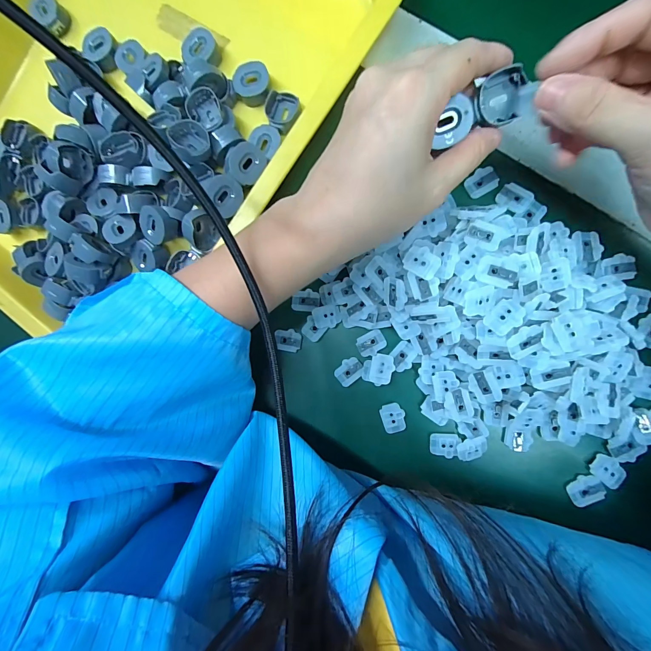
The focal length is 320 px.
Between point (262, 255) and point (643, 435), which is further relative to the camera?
point (643, 435)

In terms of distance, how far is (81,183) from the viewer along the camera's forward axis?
0.832ft

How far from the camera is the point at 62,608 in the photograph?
116 millimetres

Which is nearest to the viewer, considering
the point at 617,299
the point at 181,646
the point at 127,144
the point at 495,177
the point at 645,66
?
the point at 181,646

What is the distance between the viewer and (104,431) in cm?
17.9

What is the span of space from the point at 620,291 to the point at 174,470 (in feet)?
0.972

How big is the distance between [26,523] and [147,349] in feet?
0.288

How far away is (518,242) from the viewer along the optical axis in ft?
0.706

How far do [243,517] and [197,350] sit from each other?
95 millimetres

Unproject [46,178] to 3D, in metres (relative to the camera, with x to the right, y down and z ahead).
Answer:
(-0.203, -0.107, 0.235)

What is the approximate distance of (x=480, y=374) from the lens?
21.3cm

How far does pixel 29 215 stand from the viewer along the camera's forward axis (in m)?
0.285

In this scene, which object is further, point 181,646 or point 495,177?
point 495,177

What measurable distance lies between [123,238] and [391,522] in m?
0.272

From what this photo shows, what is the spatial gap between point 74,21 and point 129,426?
35.0 cm

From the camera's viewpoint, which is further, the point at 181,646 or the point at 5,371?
the point at 5,371

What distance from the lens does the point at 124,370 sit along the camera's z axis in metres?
0.175

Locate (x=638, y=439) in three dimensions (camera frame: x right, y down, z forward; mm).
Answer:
(203, 74, 210)

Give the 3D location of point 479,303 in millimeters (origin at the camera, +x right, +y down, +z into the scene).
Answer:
(91, -13, 191)

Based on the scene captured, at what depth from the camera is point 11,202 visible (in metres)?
0.280

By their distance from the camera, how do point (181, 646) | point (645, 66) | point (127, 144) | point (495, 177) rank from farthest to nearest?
point (127, 144) > point (495, 177) > point (645, 66) > point (181, 646)

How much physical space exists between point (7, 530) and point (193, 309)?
12.2 cm

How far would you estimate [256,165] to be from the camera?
0.760 feet
